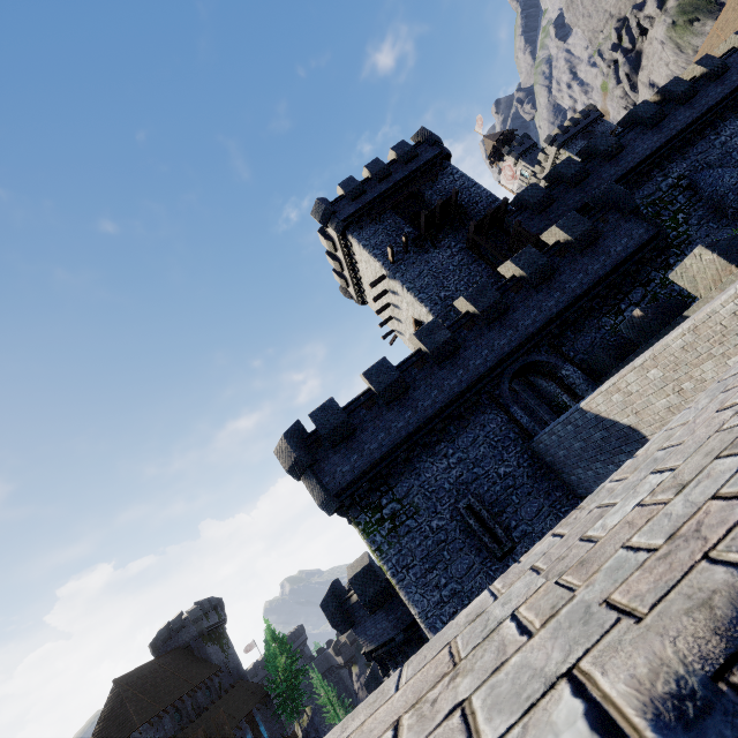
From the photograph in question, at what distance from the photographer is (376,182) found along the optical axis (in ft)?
91.5

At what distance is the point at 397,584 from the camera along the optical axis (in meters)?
14.4

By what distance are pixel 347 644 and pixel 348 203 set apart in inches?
2793

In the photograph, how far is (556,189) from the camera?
23.0 m

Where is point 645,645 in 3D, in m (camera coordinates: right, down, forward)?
(0.37, 0.37, 0.50)

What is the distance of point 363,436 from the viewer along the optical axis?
1608cm

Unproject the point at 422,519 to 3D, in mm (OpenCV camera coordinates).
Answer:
(2173, 6098, 14953)

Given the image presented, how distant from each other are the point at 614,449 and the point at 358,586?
13.0 m

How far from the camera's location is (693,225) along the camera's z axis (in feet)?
69.8

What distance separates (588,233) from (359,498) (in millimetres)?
16435

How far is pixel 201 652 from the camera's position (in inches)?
1969

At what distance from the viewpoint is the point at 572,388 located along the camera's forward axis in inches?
658

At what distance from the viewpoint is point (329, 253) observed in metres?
32.1

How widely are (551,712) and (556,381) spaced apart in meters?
18.6

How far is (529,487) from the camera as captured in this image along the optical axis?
14.8m

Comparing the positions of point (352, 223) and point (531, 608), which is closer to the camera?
point (531, 608)

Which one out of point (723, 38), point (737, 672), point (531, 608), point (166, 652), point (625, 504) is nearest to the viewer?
point (737, 672)

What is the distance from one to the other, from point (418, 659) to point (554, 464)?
14966mm

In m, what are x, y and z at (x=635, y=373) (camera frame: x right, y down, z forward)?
(5.41, 0.08, 7.47)

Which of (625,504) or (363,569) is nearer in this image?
(625,504)

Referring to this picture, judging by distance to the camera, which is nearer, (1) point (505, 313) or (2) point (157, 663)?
(1) point (505, 313)

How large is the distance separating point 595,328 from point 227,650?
63669mm

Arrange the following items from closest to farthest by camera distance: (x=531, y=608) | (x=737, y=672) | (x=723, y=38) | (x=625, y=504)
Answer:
(x=737, y=672) < (x=531, y=608) < (x=625, y=504) < (x=723, y=38)
